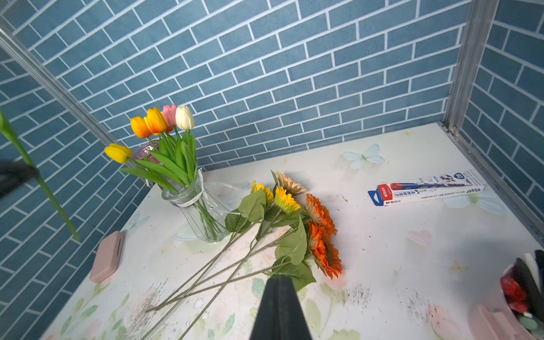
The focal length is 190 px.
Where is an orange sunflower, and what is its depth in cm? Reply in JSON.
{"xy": [318, 211], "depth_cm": 40.0}
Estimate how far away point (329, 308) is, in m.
0.343
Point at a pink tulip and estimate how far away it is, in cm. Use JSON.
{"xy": [169, 110], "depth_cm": 40.2}
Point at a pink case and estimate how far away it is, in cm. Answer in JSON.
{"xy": [108, 253], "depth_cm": 61.1}
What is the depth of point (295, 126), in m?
0.660
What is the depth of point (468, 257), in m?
0.325
